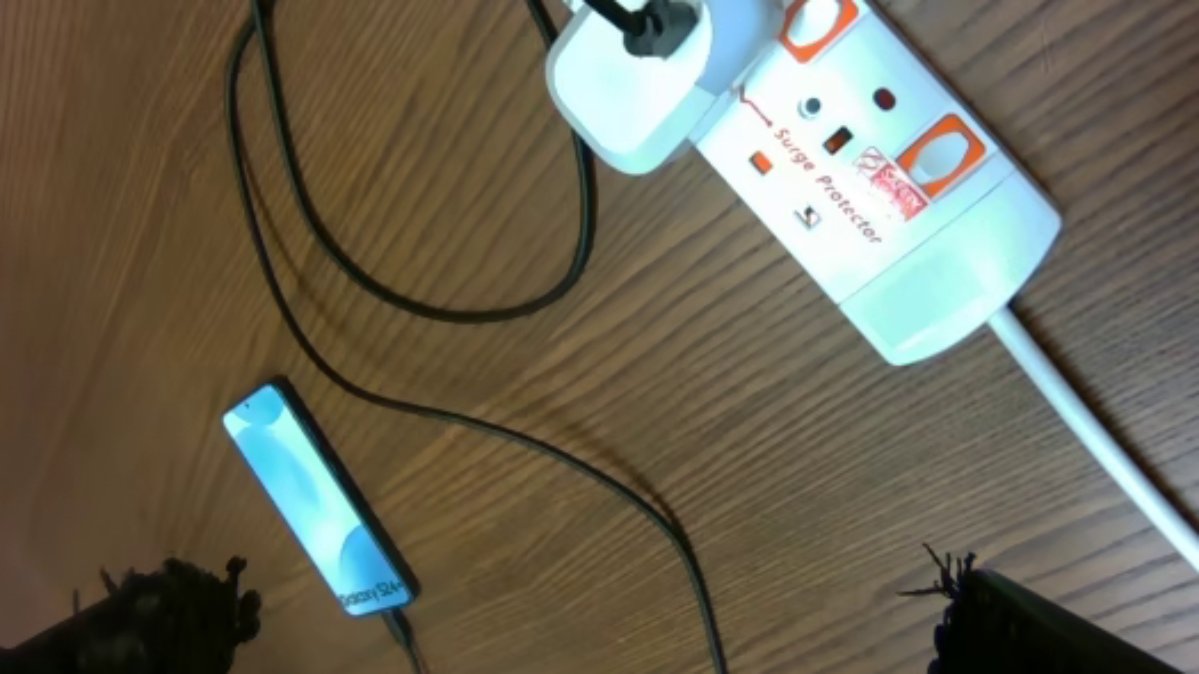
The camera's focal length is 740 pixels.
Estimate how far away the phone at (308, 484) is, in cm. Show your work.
Real size ≈ 15.8 cm
Edge pixels: (250, 394), (390, 611)
Size in the image = √((390 − 250)² + (611 − 394)²) = 258 px
Depth = focal length × real size / size in the image = 740 × 15.8 / 258 = 45.3 cm
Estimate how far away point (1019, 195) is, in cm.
21.0
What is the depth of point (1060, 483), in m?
0.255
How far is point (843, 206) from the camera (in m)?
0.229
